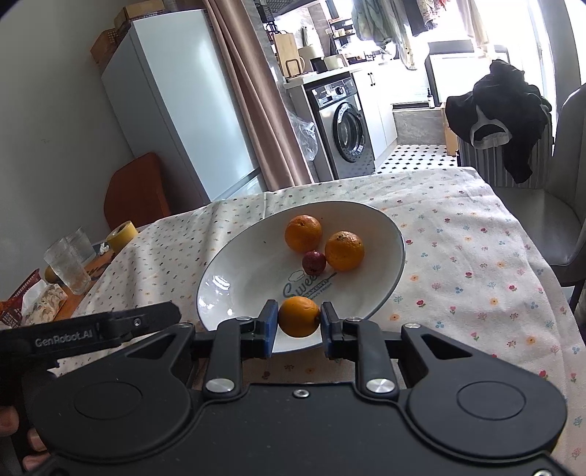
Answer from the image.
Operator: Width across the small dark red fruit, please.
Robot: 2.5 cm.
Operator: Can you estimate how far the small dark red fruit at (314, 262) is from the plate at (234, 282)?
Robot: 9.2 cm.
